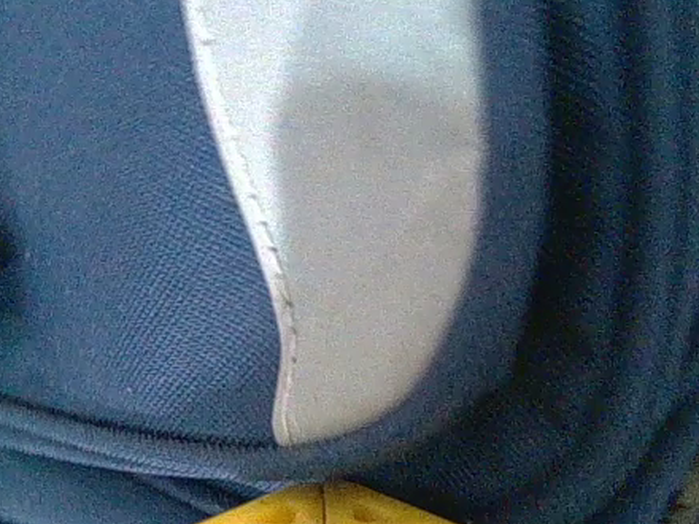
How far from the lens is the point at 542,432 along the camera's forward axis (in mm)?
81

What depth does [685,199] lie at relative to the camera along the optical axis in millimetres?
76

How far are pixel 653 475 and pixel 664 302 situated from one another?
0.086 feet

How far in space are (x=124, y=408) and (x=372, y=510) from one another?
1.64 inches

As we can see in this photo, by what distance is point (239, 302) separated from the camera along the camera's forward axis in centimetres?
7.8

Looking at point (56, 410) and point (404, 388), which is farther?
point (56, 410)

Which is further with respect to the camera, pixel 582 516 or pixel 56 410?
pixel 56 410

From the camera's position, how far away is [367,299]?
75mm

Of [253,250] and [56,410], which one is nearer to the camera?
[253,250]

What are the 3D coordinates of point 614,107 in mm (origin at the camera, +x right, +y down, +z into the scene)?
(30, -18, 73)

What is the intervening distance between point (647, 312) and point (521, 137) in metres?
0.03

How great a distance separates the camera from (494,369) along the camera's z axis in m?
0.08

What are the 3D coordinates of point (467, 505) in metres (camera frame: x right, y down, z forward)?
(0.016, 0.033, 0.083)

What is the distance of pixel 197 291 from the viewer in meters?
0.08

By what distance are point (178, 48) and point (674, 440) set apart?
8.3 cm

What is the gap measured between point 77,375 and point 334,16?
0.236 feet

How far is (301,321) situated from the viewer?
7.4 centimetres

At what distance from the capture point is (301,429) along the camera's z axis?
0.08 meters

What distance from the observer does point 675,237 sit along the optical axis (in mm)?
76

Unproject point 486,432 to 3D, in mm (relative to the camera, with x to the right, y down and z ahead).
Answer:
(18, 23, 83)
